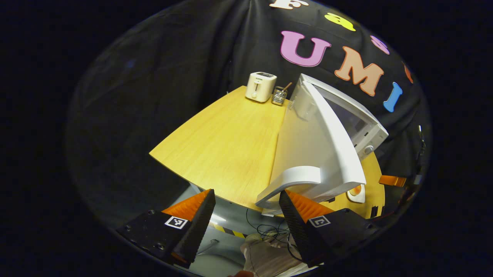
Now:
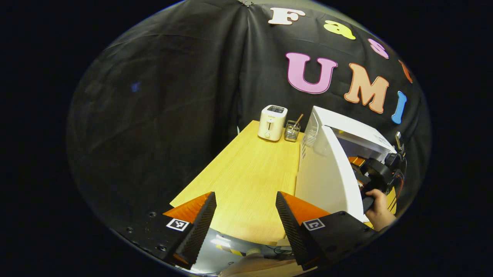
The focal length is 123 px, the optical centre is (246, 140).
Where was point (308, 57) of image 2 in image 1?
[302, 36]
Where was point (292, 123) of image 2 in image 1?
[280, 89]
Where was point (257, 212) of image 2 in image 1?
[235, 159]
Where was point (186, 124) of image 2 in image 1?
[178, 82]
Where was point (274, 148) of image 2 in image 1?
[260, 108]
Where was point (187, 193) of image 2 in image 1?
[169, 141]
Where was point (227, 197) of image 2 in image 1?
[207, 144]
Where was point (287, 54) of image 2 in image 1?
[282, 32]
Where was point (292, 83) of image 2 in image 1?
[284, 55]
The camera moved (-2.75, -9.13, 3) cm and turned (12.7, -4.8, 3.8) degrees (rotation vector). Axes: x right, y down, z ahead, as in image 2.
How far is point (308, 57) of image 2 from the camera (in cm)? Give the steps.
Same point in image 1: (302, 36)
Lens distortion: too large to triangulate
Depth ≈ 50.9 cm
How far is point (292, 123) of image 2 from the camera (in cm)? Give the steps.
Same point in image 1: (280, 89)
Lens distortion: too large to triangulate
Depth ≈ 68.1 cm
